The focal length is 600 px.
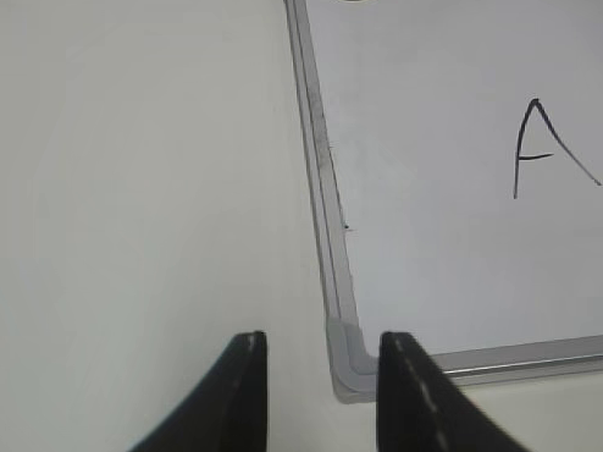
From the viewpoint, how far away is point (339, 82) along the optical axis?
503 mm

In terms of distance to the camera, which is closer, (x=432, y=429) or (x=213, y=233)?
(x=432, y=429)

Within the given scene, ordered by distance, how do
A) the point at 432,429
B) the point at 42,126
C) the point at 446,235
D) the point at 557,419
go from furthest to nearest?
1. the point at 42,126
2. the point at 446,235
3. the point at 557,419
4. the point at 432,429

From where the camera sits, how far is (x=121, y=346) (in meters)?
0.378

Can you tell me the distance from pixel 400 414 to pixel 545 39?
0.494m

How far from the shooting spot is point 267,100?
0.501 metres

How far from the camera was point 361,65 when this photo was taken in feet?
1.683

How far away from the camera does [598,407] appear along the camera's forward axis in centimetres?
33.2

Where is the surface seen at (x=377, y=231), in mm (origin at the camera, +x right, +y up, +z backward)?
(52, -4, -410)

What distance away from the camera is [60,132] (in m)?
0.498

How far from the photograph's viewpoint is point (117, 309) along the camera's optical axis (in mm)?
394

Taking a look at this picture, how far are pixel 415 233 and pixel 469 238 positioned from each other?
3.5 centimetres

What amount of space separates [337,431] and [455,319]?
0.098 meters

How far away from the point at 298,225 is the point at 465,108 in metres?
0.168

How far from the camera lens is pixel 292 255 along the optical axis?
407 mm

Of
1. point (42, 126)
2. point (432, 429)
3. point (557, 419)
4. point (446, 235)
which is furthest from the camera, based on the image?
point (42, 126)

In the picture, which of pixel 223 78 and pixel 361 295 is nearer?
pixel 361 295

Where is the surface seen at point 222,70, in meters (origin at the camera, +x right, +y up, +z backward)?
(-0.070, 0.138, -0.530)

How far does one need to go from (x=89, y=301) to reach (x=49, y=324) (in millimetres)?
28

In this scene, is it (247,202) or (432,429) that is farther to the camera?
(247,202)

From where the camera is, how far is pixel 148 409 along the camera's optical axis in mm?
352

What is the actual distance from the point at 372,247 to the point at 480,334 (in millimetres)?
88

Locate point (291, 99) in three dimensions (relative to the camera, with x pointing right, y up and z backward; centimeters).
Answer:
(-0.9, 10.6, -50.0)
